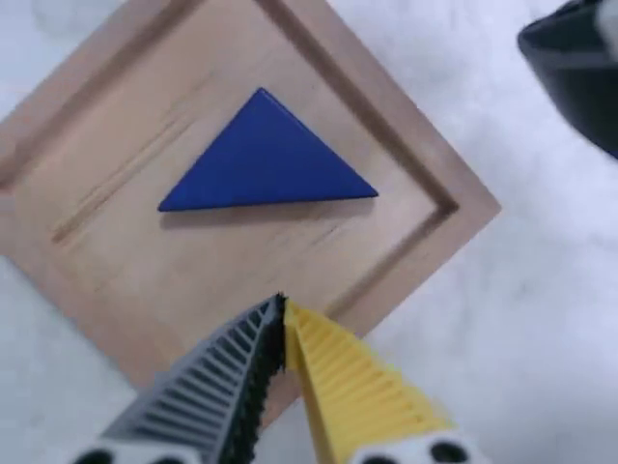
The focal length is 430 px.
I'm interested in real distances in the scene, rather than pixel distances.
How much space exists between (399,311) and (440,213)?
0.117 ft

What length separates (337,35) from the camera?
140mm

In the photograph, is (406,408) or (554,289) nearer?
(406,408)

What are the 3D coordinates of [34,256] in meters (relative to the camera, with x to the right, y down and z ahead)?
(-0.091, 0.008, 0.145)

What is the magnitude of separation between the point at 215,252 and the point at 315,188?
0.129 feet

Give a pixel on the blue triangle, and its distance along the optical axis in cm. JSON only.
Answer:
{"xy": [266, 159], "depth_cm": 13.8}

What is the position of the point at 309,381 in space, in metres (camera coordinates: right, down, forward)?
(0.000, 0.034, 0.099)

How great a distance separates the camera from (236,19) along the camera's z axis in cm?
14.1

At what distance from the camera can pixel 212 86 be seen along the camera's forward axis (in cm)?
14.2

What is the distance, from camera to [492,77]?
144 millimetres

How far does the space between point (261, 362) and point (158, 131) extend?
83mm

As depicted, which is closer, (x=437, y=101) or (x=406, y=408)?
(x=406, y=408)

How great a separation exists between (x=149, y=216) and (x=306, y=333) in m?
0.07

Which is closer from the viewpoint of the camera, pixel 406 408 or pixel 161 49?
pixel 406 408

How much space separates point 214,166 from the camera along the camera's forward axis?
138mm

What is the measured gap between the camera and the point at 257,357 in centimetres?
10.4

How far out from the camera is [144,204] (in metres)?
0.14

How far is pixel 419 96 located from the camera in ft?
0.47
